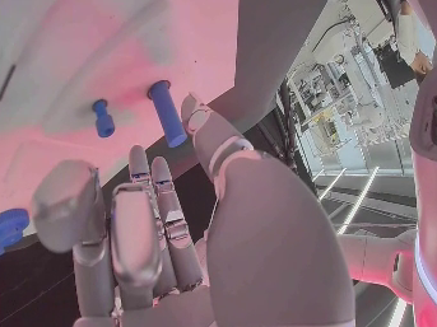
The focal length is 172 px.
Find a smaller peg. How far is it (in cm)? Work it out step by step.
Pixel: (102, 117)
Endpoints: (99, 99), (107, 136)
Size in pixels = sqrt((107 - 99)^2 + (136 - 99)^2) = 38 px
Actual size: about 2.4 cm
Distance from the camera = focal length * actual size / size in pixels = 172 * 2.4 / 38 = 10.9 cm
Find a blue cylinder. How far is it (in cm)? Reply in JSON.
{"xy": [165, 112], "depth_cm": 13.2}
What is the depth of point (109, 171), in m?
0.226
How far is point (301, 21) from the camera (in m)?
0.157
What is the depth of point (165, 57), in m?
0.116
